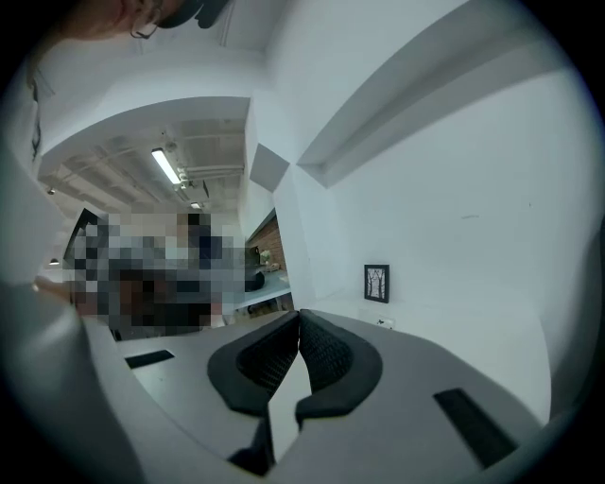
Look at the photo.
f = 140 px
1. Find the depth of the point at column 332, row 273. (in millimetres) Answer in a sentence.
Seen from the camera, the point at column 332, row 273 lies at a depth of 724 millimetres.
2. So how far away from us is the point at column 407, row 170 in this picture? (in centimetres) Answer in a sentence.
The distance between the lens and the point at column 407, row 170 is 38.0 centimetres.
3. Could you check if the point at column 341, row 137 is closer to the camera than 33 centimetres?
no
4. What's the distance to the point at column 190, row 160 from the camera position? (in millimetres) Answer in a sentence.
Seen from the camera, the point at column 190, row 160 lies at a depth of 2193 millimetres.
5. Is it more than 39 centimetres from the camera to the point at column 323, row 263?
yes
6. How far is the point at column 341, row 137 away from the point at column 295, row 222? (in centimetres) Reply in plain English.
Straight-line distance, the point at column 341, row 137 to the point at column 295, row 222: 47.1 centimetres.
